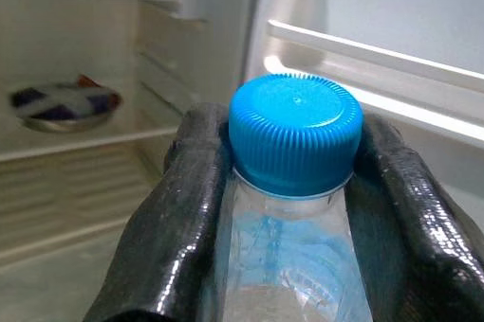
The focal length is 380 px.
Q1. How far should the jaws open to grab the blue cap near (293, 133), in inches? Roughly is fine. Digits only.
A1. 1

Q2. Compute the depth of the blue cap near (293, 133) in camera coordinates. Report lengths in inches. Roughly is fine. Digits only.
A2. 3

